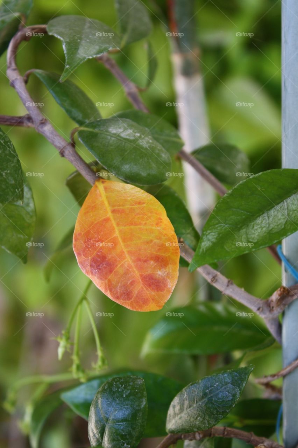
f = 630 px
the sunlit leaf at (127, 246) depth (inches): 8.6
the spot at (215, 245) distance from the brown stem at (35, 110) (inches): 3.2
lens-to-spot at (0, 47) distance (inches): 10.7
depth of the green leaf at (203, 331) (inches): 13.5
